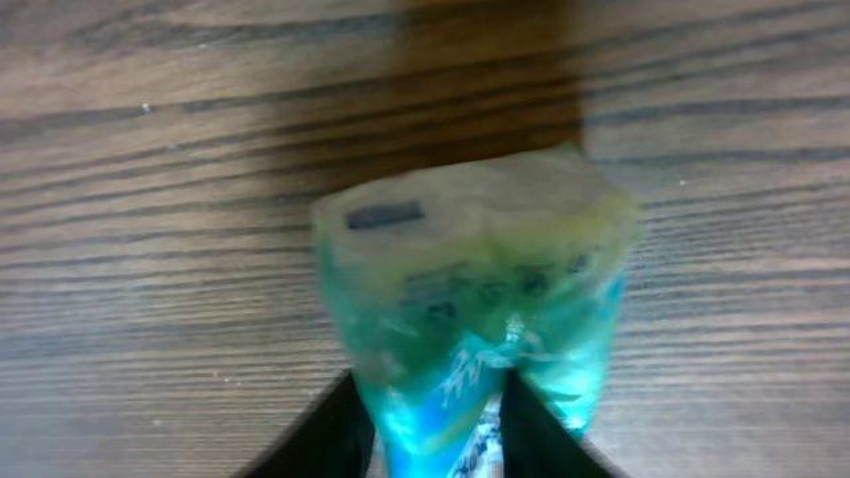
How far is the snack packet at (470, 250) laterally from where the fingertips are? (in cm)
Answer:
0.9 cm right
